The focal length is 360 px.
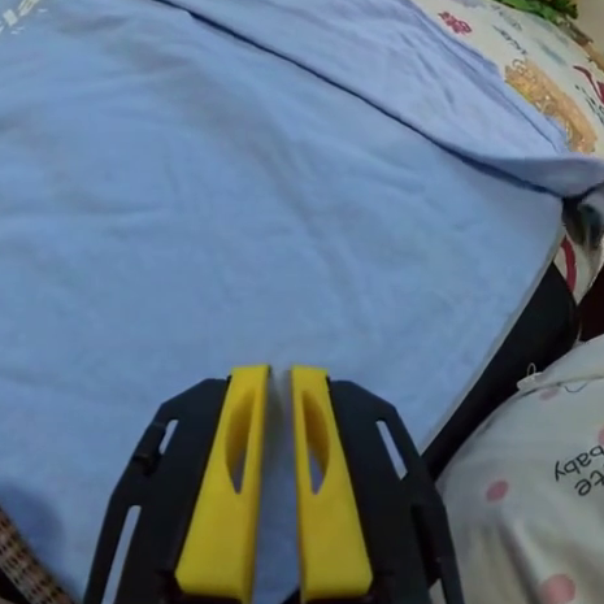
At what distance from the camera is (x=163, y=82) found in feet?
0.78

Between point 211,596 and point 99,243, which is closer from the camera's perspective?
point 211,596

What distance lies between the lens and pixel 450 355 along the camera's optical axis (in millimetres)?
231

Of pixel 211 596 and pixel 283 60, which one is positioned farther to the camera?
pixel 283 60

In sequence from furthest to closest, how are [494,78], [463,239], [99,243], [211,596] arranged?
[494,78]
[463,239]
[99,243]
[211,596]

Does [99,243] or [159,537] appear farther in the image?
[99,243]

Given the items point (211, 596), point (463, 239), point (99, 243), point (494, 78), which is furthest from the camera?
point (494, 78)

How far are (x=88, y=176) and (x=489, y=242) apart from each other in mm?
294

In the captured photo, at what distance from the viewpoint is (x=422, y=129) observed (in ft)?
0.96

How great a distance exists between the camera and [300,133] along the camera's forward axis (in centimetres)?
25.1

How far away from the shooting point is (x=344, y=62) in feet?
0.97

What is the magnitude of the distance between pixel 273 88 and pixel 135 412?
0.812 feet

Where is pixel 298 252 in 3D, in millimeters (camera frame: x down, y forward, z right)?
(-30, 219, -2)

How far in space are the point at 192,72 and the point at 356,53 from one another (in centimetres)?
15.8

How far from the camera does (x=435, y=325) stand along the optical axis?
0.770 feet

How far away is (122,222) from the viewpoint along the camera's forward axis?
19.5 centimetres

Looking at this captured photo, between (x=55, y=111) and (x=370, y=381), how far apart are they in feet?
0.93

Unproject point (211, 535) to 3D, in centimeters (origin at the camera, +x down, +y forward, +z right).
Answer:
(4.7, 6.2, -1.8)

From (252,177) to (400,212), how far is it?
0.346ft

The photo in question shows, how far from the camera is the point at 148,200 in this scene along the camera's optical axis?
204 millimetres

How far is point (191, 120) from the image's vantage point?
232 mm

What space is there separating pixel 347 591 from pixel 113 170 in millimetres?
241

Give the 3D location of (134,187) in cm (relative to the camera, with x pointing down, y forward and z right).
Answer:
(-7.3, 20.5, -10.0)
